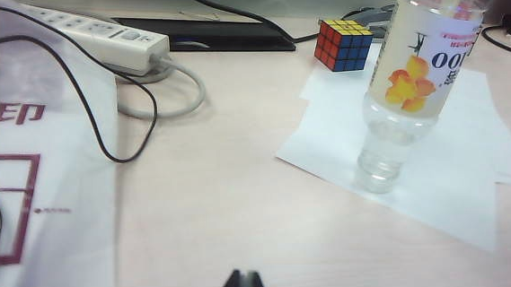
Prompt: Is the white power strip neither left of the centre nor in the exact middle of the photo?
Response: no

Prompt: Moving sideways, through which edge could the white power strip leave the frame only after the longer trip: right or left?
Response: right

